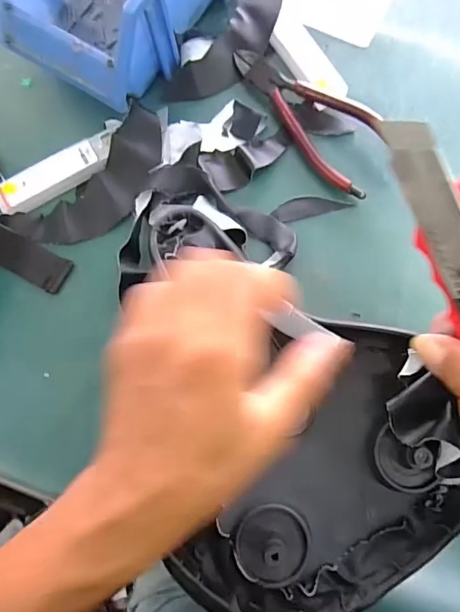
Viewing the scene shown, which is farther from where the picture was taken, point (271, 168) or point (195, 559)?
point (271, 168)

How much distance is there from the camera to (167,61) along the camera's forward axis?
0.36 meters

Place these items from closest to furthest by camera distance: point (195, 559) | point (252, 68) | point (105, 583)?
1. point (105, 583)
2. point (195, 559)
3. point (252, 68)

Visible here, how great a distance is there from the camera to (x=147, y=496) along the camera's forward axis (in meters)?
0.18

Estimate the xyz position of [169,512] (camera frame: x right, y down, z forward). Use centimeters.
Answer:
(-2.3, 7.9, 17.6)

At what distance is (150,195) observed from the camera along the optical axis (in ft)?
1.10

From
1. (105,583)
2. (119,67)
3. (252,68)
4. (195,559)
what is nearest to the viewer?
(105,583)

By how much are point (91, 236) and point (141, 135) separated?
8.6cm

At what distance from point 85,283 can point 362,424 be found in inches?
8.43

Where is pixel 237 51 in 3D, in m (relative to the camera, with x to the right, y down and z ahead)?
(0.007, -0.202, 0.367)

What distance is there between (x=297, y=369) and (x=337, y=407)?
0.07 metres

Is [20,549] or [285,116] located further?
[285,116]

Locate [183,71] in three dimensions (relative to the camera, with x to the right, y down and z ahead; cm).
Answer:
(-3.6, -18.4, 36.7)

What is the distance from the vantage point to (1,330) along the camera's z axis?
336 millimetres

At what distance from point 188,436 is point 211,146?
0.25 metres

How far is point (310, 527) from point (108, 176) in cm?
27.6

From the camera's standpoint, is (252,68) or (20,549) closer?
(20,549)

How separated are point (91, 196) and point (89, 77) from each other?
0.08 metres

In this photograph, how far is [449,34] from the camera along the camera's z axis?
37.4cm

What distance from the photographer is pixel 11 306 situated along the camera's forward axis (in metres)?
0.34

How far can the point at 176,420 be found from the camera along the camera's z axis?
177mm

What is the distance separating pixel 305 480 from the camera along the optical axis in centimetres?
25.7

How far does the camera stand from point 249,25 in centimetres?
36.7
